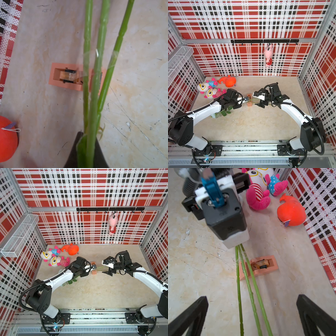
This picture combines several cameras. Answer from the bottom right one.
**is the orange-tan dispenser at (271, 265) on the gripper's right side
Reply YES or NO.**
YES

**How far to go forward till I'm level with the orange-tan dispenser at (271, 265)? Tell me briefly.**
186mm ahead.

